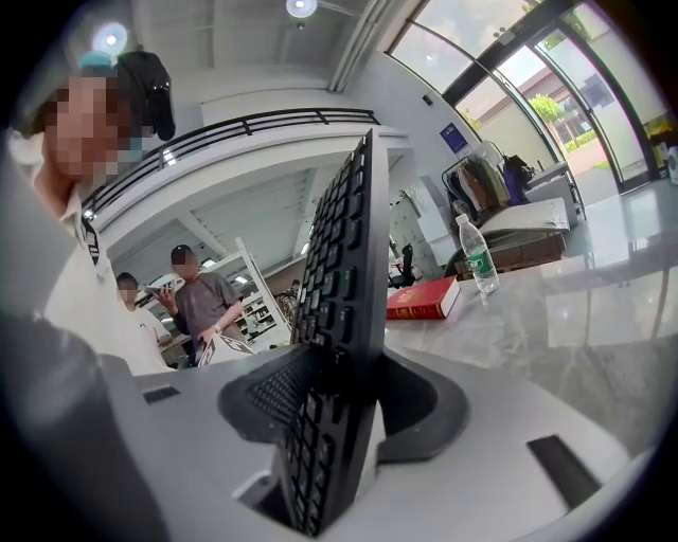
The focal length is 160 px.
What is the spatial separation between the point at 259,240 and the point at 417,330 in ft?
13.737

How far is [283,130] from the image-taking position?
1606 millimetres

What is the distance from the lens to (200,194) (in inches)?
52.57

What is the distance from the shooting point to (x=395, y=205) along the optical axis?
3.118m

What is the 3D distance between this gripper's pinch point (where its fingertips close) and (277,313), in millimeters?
1442

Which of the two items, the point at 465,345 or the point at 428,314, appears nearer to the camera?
the point at 465,345

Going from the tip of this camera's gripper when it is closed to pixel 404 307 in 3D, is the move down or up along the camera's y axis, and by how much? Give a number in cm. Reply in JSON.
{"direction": "down", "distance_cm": 7.5}

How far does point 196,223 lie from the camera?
1.801 metres

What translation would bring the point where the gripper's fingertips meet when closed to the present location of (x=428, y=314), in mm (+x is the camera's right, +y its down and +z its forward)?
(265, 83, 310)

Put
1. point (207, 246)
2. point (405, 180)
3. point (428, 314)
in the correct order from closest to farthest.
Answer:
point (428, 314) < point (207, 246) < point (405, 180)

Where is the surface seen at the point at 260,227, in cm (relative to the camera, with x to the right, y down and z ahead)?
(-173.5, -90.2, 327.3)

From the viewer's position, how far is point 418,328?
1.357 ft

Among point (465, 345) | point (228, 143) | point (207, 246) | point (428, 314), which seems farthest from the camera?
point (207, 246)

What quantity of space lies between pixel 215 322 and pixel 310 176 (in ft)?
7.878

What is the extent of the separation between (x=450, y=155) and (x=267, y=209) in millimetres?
3431

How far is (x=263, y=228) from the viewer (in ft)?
11.144

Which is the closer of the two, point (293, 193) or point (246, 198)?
point (246, 198)

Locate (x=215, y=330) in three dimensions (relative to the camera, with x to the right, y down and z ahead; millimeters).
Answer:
(-762, 390, 811)

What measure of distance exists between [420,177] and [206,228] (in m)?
3.796

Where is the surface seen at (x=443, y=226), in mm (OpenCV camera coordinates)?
(1747, -700, 2357)

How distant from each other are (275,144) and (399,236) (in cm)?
288.9

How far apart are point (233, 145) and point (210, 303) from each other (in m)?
1.750

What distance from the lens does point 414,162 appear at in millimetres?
2663

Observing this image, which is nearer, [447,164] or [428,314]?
[428,314]

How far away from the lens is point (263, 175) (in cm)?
165.3

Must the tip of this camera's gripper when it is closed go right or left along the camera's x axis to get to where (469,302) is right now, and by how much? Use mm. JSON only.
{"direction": "right", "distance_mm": 373}

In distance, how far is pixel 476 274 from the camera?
36.2cm
